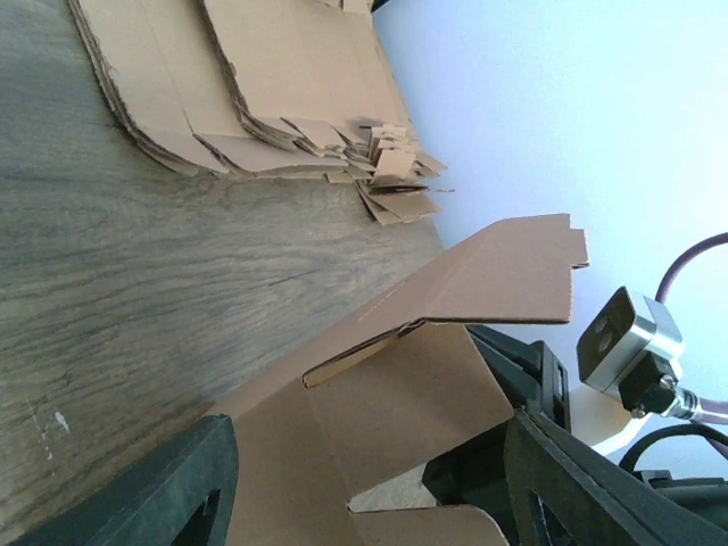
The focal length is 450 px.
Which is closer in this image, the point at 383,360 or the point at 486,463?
the point at 383,360

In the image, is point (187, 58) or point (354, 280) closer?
point (187, 58)

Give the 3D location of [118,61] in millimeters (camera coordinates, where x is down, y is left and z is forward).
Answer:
(-160, 186, 328)

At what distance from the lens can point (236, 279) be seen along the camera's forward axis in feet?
1.205

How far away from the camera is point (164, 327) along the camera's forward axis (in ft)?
0.990

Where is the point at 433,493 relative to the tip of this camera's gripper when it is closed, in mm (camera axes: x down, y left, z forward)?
(72, -32, 123)

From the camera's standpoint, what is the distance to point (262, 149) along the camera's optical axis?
0.410m

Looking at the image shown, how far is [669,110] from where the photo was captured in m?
0.622

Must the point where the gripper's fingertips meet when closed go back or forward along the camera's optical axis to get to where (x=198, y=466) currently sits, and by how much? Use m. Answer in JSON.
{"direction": "back", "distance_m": 0.020}

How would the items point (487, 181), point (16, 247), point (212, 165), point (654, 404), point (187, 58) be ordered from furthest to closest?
1. point (487, 181)
2. point (187, 58)
3. point (212, 165)
4. point (16, 247)
5. point (654, 404)

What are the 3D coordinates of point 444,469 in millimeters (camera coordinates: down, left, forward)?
(93, -37, 216)

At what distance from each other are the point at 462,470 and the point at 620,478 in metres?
0.164

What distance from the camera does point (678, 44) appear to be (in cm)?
60.4

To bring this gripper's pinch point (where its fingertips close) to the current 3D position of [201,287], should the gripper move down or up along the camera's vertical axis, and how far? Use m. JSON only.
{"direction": "up", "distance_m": 0.027}

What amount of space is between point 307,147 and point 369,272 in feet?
0.539

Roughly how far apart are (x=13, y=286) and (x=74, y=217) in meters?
0.057

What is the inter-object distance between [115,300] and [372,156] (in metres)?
0.369

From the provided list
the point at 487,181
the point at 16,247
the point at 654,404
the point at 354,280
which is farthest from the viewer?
the point at 487,181

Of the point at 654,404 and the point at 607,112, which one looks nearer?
the point at 654,404

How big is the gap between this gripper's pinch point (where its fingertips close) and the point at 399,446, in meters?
0.039

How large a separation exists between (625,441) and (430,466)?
90mm

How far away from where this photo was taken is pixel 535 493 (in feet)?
0.262

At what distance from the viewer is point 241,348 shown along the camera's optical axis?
1.146 ft

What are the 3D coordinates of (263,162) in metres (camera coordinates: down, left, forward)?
(-0.101, 0.092, 0.390)

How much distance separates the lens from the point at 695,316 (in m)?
0.643

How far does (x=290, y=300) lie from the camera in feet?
1.352

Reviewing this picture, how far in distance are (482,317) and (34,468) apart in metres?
0.240
